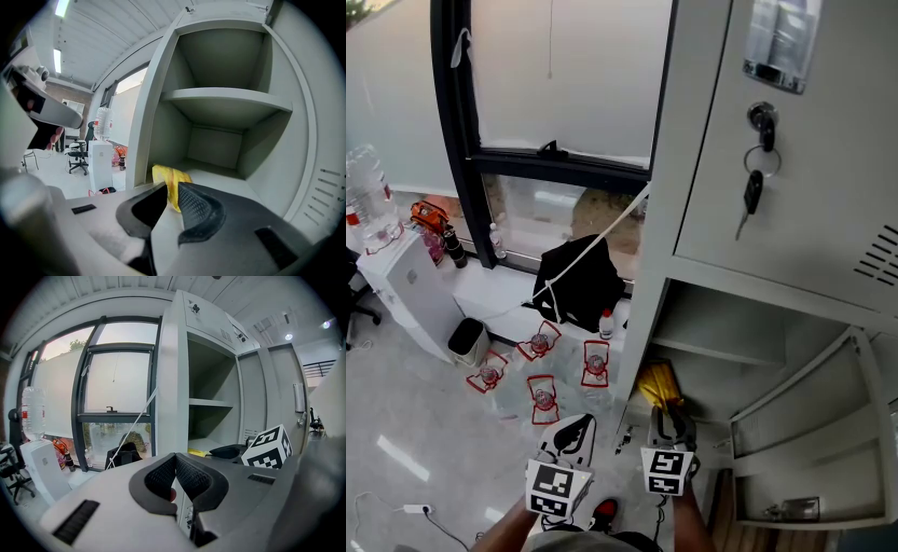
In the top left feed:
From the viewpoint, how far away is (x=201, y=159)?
45.5 centimetres

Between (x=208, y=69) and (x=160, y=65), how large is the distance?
286 millimetres

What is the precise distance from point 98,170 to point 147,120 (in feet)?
4.060

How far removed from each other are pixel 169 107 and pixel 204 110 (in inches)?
4.04

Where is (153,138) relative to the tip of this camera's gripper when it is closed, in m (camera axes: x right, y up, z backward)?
(-0.039, 0.056, -0.087)

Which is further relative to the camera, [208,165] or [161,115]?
[208,165]

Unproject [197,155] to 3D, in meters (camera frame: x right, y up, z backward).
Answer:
(0.146, -0.089, -0.468)

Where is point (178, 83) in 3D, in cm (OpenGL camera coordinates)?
(1.8, 19.2, -24.2)

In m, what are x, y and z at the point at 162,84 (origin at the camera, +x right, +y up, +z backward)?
(-0.020, 0.108, -0.139)

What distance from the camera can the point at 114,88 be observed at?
1.962 m

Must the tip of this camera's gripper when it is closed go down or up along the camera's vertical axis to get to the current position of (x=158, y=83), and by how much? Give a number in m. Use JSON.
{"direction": "up", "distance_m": 0.159}

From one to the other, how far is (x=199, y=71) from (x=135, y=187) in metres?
0.479

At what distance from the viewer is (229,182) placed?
0.205 m

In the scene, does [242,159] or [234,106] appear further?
[242,159]

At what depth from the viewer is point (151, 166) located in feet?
0.654

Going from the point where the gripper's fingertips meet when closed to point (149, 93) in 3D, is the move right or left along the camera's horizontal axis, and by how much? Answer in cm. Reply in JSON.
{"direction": "left", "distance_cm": 3.3}

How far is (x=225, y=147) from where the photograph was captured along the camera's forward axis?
39.8cm

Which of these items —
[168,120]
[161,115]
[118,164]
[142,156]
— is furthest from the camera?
[118,164]

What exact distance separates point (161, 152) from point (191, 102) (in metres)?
0.161

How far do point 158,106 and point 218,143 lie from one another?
381 millimetres

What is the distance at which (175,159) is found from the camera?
0.334 m

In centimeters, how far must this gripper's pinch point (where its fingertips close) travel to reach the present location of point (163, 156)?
14.3

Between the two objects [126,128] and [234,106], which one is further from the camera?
[126,128]

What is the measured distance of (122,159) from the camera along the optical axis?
126.4 centimetres

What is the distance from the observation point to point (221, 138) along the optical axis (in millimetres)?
410

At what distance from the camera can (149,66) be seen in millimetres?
132

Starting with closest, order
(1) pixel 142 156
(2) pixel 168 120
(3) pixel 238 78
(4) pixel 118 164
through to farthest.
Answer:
(1) pixel 142 156, (2) pixel 168 120, (3) pixel 238 78, (4) pixel 118 164
